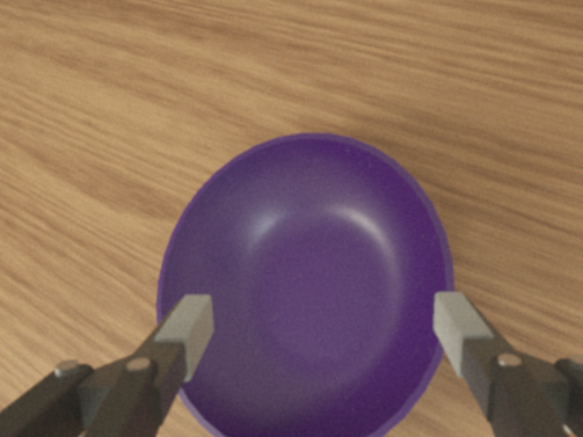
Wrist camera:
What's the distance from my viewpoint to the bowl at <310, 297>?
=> ~23.4 centimeters
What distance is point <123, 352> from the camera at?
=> ~28.2 centimeters
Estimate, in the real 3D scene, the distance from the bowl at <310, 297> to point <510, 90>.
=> ~13.2 centimeters
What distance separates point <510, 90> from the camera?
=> ~21.7 centimeters
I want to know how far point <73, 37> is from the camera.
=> ~37.2 centimeters
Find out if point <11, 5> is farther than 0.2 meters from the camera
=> Yes
